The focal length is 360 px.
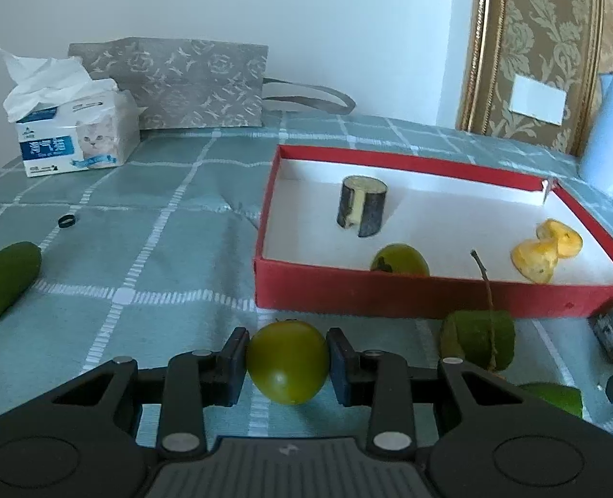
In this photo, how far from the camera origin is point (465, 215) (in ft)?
1.042

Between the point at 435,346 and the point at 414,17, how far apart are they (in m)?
0.758

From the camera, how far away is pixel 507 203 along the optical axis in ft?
1.158

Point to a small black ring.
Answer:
[66, 220]

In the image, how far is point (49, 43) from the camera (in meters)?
0.595

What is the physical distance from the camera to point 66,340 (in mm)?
162

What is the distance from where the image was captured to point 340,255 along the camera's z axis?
249mm

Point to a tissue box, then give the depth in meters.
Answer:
(75, 136), 0.317 meters

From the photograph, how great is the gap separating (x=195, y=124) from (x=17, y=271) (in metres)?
0.330

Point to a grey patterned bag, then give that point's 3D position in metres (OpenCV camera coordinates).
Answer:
(190, 81), at (-0.155, -0.228, 0.434)

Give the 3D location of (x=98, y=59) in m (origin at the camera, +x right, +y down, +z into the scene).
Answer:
(-0.283, -0.263, 0.387)

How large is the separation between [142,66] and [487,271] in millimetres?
471

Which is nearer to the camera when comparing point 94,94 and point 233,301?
point 233,301

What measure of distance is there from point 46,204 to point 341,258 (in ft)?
0.904

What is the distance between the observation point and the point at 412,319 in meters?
0.205

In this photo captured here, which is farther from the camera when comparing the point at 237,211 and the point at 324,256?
the point at 237,211

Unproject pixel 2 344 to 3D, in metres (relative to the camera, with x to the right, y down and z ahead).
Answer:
(-0.174, 0.055, 0.147)

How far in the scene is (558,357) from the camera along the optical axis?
182mm

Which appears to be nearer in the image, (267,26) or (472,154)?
(472,154)

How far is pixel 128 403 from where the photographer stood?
0.074 meters
